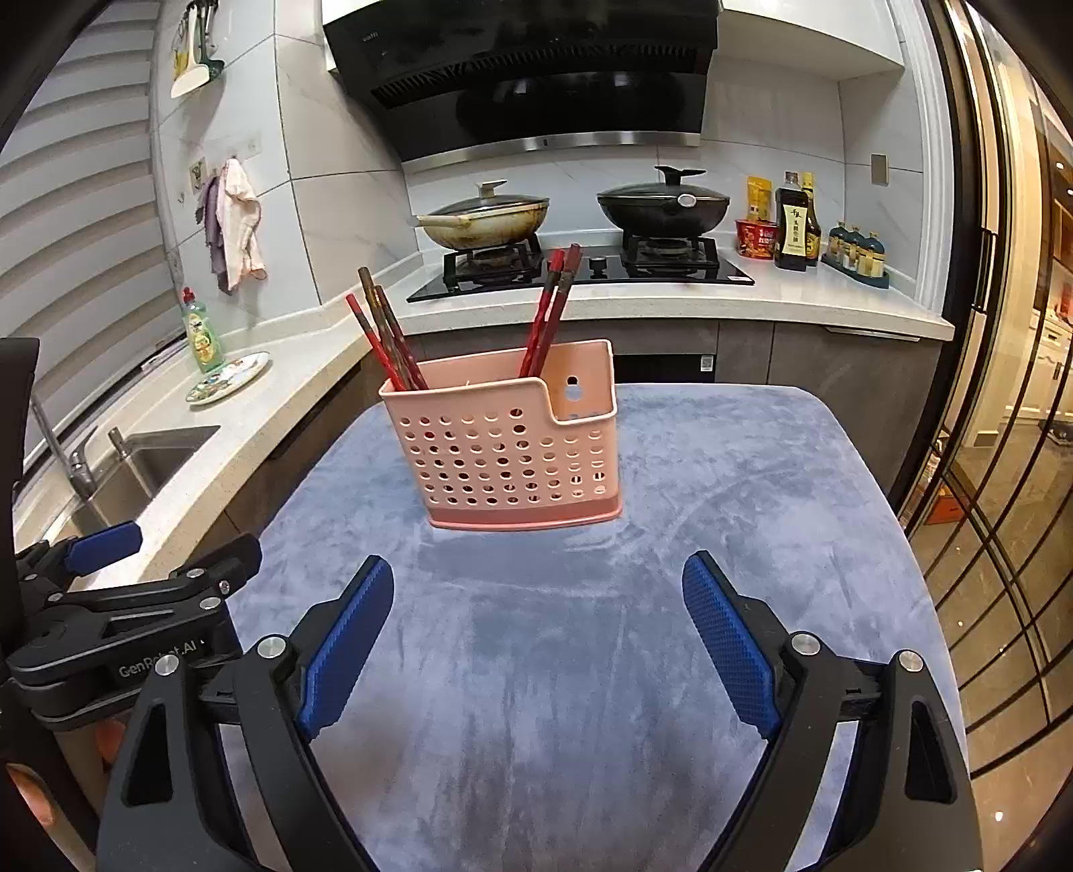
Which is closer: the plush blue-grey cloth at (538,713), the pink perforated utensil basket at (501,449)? the plush blue-grey cloth
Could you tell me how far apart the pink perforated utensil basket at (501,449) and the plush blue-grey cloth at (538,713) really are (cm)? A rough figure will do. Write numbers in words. twenty centimetres
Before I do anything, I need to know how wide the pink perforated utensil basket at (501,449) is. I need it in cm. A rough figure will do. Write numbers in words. eighteen centimetres
